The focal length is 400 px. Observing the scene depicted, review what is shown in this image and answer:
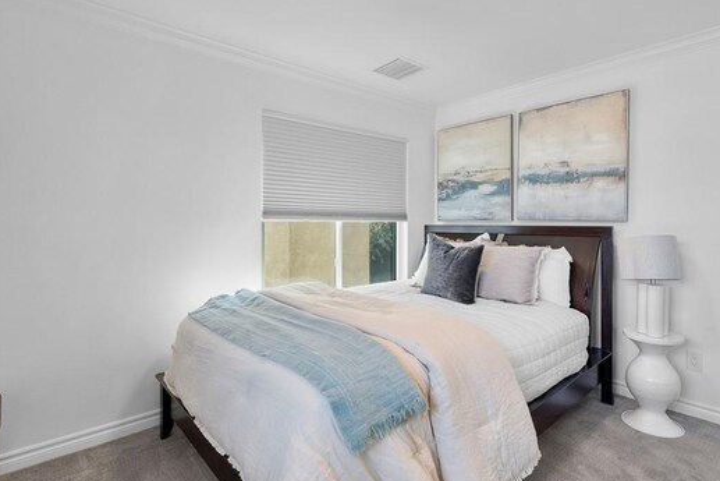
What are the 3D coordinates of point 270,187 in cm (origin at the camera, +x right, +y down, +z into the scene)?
(-66, -40, 307)

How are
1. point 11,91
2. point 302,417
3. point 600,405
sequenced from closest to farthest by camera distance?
point 302,417
point 11,91
point 600,405

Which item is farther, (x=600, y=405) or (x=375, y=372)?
(x=600, y=405)

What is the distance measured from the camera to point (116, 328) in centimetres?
248

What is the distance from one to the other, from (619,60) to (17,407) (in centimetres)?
422

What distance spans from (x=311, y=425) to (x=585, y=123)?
9.39 ft

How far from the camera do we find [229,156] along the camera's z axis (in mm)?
2859

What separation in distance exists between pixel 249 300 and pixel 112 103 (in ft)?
4.54

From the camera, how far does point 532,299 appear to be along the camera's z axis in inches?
108

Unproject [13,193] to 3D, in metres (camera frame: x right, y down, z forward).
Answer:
(-1.75, -0.24, 2.17)

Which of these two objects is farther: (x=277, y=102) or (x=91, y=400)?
(x=277, y=102)

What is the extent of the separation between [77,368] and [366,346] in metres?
1.80

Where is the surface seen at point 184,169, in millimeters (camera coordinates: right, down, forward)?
(-1123, -462, 2680)

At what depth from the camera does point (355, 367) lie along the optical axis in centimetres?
147

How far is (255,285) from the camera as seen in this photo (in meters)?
3.03

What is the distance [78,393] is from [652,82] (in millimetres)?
4060

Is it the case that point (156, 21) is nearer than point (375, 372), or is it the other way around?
point (375, 372)

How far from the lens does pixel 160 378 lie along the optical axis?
7.99ft

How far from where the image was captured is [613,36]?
2430 millimetres

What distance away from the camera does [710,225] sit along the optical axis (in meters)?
2.39

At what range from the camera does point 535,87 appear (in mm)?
3221

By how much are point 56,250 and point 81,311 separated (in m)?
0.36

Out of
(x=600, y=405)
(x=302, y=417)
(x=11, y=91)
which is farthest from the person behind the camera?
(x=600, y=405)
